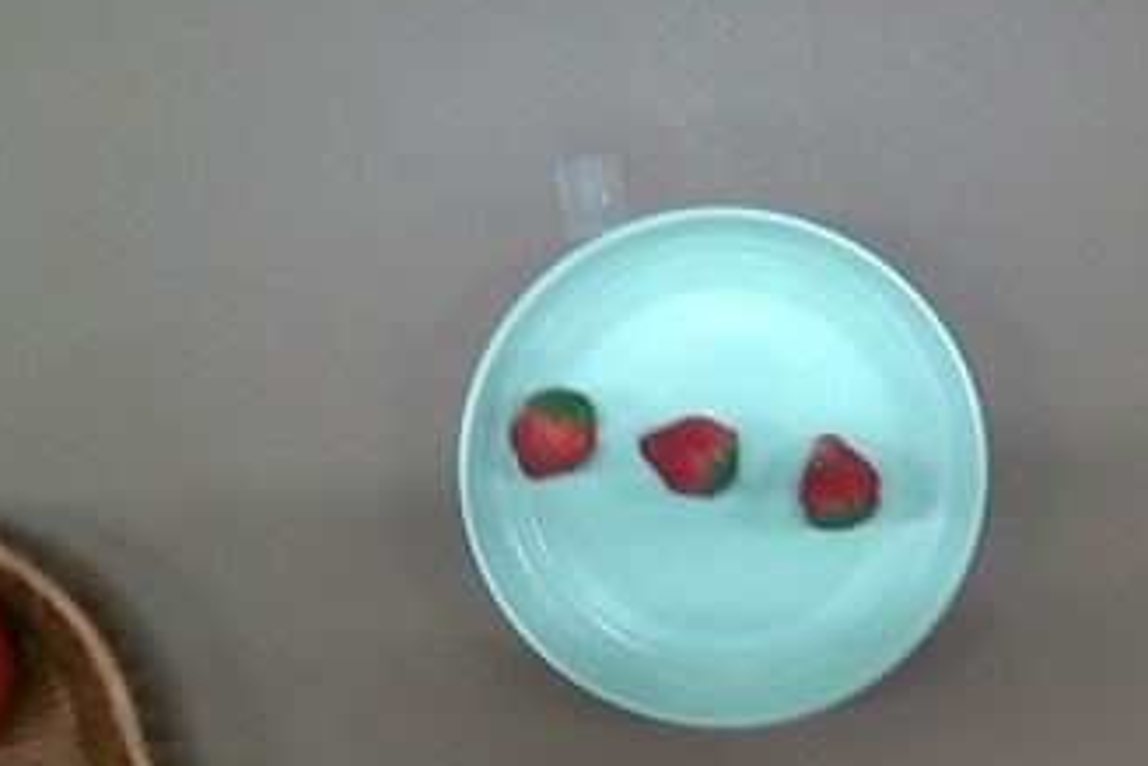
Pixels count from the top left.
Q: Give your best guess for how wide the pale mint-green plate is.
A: It's about 7.8 inches across.
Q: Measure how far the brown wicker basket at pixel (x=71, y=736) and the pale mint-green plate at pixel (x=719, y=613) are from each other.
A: Looks like 10.1 inches.
